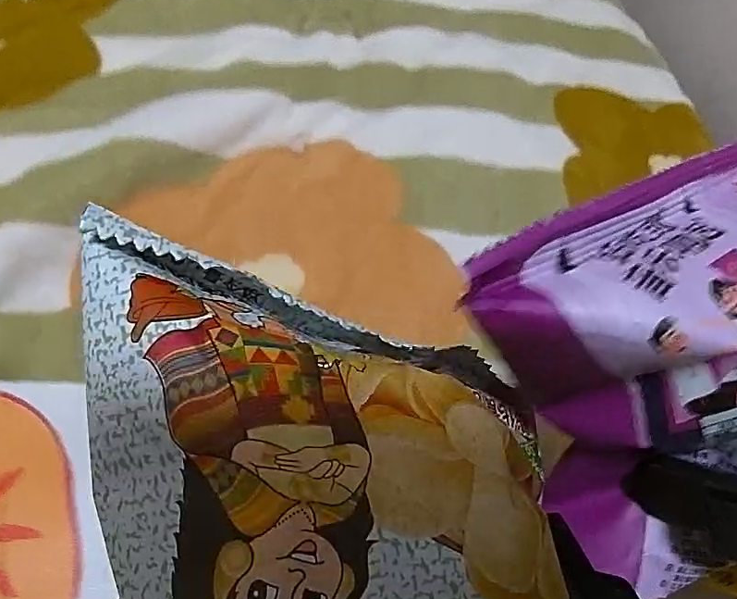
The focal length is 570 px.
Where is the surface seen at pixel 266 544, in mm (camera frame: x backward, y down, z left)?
(-70, 32, 14)

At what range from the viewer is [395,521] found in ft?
0.26

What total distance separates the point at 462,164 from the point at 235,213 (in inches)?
8.26

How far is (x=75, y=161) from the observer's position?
40.7cm

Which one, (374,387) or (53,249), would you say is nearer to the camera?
(374,387)

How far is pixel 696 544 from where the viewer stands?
0.364 ft

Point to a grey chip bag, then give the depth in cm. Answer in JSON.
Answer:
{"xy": [328, 551], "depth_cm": 7.2}

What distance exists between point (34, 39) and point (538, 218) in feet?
1.78

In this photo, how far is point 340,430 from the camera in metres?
0.08

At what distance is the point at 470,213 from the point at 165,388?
1.413ft

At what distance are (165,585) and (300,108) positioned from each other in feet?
1.57

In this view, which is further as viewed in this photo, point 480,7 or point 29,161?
point 480,7

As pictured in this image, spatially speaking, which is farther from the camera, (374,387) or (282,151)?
(282,151)

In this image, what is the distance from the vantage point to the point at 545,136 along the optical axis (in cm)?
54.6

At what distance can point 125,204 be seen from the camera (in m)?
0.41

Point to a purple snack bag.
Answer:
(706, 330)

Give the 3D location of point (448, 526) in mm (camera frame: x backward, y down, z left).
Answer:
(-81, 34, -12)

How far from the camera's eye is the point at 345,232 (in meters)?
0.45

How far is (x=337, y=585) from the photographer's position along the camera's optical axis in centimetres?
7.0
